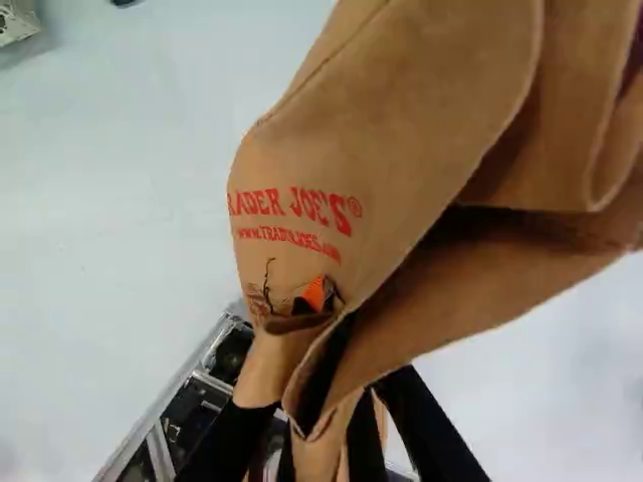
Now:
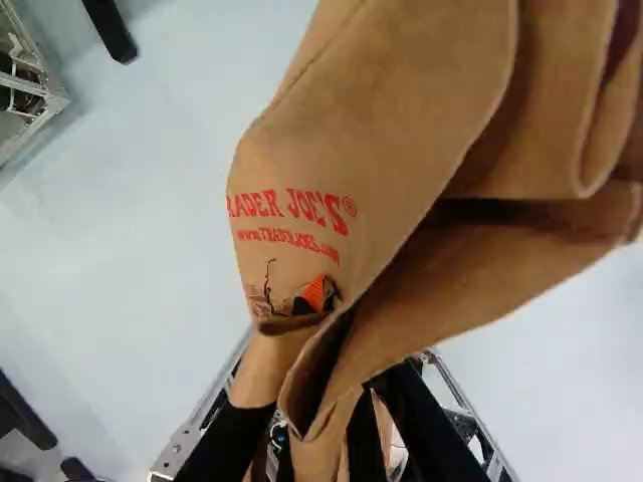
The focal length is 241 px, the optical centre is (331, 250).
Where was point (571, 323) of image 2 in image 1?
[521, 385]
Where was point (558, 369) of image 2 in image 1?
[501, 426]
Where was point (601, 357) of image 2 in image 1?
[541, 421]
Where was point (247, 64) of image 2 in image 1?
[261, 48]
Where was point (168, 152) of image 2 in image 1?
[143, 117]
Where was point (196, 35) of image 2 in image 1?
out of view
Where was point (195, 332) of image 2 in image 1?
[128, 331]
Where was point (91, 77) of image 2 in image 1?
[74, 11]
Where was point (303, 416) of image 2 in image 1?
on the gripper
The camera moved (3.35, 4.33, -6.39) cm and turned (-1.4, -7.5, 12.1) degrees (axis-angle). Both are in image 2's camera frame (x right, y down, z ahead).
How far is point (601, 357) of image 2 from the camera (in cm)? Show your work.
Same point in image 1: (541, 421)
Lens distortion: too large to triangulate
Depth ≈ 85.0 cm
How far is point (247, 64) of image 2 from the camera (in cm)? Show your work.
Same point in image 1: (261, 48)
Lens distortion: small
Corrected for the turn = (261, 48) rotated by (1.4, 7.5, -12.1) degrees = (253, 62)
Disparity in x = 253 − 247 = 6 px, too small to triangulate
Depth ≈ 65.9 cm
